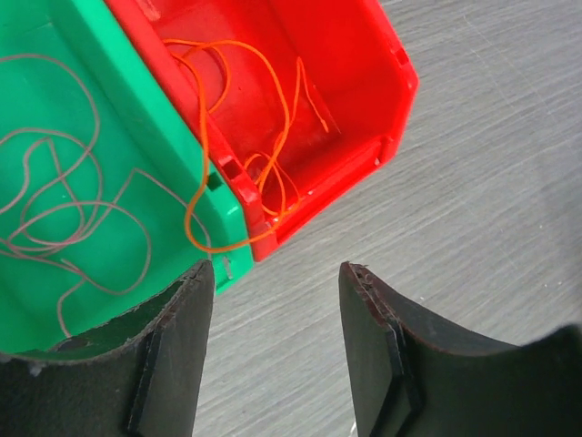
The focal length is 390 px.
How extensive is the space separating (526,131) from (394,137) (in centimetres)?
19.6

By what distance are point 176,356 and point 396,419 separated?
0.049 meters

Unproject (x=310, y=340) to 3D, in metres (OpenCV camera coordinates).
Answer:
(0.014, 0.086, 0.277)

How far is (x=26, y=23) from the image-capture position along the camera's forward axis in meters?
0.193

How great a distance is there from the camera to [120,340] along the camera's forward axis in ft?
0.241

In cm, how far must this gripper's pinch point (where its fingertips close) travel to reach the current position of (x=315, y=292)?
13.4

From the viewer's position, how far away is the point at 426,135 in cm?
31.3

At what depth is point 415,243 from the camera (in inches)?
12.29

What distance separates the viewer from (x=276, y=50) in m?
0.257

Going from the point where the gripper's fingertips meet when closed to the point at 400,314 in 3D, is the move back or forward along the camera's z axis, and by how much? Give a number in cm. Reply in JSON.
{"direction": "back", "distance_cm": 5.9}

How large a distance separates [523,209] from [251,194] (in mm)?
299

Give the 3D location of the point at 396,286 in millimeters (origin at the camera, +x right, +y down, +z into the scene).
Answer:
(83, 53, 306)

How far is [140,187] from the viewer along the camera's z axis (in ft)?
0.734

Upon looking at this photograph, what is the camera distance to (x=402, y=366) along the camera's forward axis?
2.86 inches

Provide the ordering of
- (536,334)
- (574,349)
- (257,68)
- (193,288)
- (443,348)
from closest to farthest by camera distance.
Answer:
(574,349), (443,348), (193,288), (257,68), (536,334)

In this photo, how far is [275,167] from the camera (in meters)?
0.245

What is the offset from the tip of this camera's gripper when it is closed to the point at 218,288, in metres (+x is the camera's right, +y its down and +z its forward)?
(-0.035, 0.019, 0.065)

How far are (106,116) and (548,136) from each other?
0.383 meters

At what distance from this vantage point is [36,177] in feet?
0.664

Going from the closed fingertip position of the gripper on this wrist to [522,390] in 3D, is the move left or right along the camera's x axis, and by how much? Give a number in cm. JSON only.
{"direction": "right", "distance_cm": 2.9}

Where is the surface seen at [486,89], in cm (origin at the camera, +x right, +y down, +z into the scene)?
(16.9, -11.1, 33.8)

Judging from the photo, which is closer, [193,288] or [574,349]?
[574,349]

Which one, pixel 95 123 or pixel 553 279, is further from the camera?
pixel 553 279

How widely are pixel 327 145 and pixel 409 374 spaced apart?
21.8 cm

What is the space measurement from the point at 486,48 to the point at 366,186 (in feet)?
0.566

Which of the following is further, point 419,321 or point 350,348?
point 350,348

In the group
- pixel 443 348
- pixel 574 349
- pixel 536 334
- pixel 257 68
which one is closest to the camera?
pixel 574 349
